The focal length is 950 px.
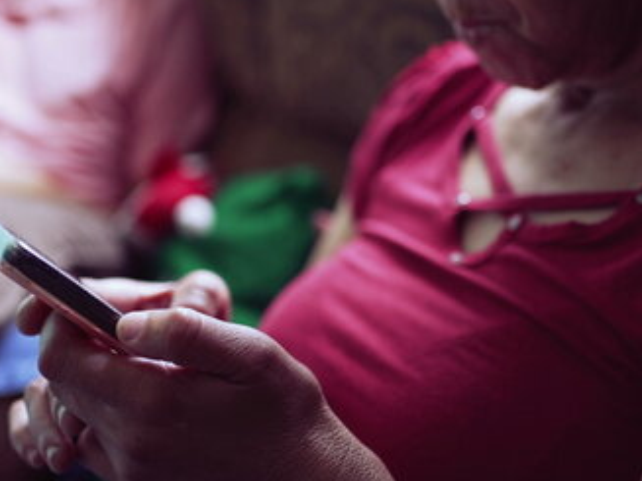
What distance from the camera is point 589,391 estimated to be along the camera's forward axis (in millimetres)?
627

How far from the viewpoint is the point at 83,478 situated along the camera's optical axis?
1085mm

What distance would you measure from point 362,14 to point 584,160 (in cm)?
63

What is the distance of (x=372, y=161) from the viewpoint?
0.95 m

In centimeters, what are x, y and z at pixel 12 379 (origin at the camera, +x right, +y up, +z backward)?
(-33, -15, -104)

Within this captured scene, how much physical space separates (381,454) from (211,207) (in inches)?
33.8

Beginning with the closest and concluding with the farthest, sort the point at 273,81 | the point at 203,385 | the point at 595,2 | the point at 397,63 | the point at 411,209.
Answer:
the point at 203,385
the point at 595,2
the point at 411,209
the point at 397,63
the point at 273,81

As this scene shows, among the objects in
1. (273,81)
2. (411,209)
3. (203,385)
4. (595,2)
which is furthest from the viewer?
(273,81)

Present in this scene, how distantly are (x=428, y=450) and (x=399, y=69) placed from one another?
682 mm

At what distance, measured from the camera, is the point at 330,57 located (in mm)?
1390

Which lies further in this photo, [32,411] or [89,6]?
[89,6]

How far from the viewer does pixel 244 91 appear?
1.71 m

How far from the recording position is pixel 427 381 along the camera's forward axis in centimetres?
67

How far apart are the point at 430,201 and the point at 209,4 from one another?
1.04 metres

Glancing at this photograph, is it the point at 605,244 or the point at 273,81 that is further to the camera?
the point at 273,81

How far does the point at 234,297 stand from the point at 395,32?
0.43 m

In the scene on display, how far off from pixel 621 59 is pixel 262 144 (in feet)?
3.32

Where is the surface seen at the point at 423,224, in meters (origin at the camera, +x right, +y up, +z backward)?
(0.09, 0.01, -0.80)

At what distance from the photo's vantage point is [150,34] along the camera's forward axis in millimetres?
1760

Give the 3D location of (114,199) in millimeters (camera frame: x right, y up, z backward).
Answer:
(-374, 75, -1771)

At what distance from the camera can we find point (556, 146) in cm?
78

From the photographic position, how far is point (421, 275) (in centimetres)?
75

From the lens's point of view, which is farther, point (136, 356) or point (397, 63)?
point (397, 63)
